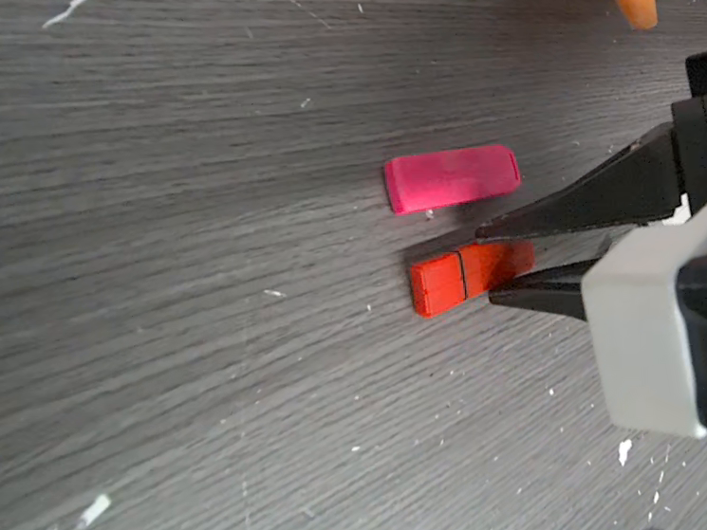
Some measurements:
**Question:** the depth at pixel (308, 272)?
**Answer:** roughly 200 millimeters

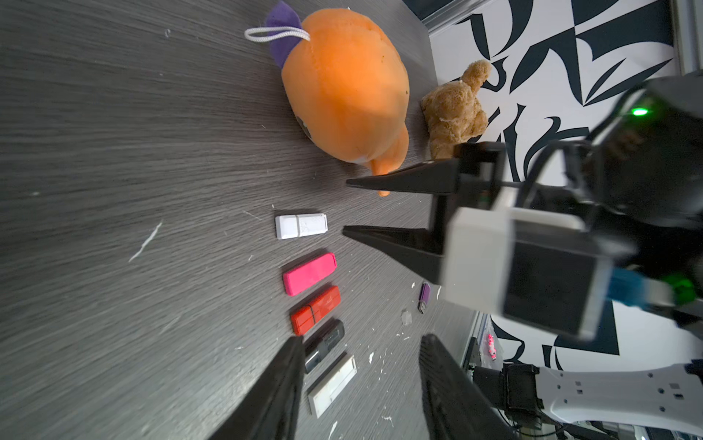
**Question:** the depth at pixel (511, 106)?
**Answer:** roughly 639 millimeters

